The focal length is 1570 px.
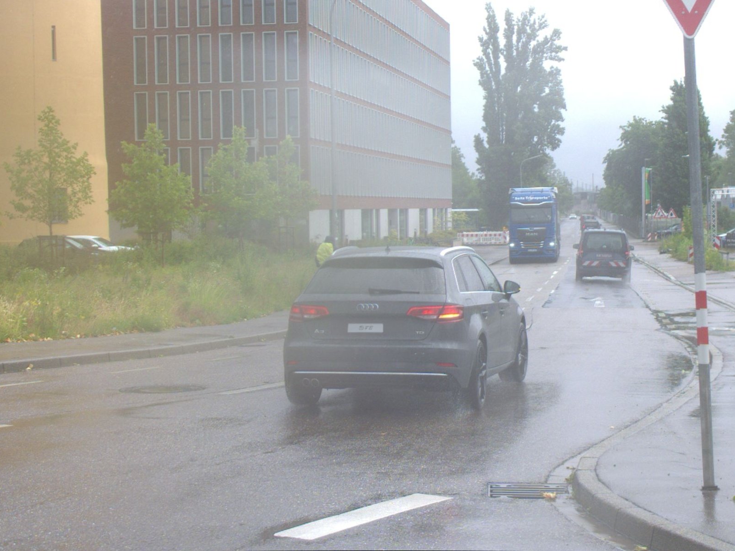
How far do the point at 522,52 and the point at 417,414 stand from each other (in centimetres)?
492

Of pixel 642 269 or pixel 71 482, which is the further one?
pixel 642 269

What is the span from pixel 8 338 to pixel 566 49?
14.2 meters

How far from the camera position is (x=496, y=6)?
8.79 metres

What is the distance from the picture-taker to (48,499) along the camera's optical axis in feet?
29.1

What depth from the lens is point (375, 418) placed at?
42.7ft

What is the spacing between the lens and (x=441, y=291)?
1300cm

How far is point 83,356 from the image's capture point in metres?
19.7

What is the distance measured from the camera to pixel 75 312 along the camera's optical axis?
24202mm

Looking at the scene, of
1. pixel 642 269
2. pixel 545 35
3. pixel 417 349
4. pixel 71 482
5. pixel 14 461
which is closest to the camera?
pixel 545 35

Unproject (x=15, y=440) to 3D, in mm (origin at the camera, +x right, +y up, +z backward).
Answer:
(-2568, -1193, -11482)

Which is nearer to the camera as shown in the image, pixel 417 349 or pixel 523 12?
pixel 523 12

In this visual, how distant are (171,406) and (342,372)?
1.57 metres

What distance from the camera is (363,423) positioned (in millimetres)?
13073

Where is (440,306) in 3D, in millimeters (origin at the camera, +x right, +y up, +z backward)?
(608, -260, -13063)

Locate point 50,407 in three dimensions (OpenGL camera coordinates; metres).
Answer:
(-2.73, -1.14, -13.59)

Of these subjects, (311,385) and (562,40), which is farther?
(311,385)

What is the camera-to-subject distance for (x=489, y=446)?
11.1m

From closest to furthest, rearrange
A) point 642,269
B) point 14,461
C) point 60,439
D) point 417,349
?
point 14,461 → point 60,439 → point 417,349 → point 642,269

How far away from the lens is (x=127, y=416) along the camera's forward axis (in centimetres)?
1283

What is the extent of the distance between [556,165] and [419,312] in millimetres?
4328

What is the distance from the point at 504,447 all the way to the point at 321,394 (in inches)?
62.1

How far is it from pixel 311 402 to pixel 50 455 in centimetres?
328
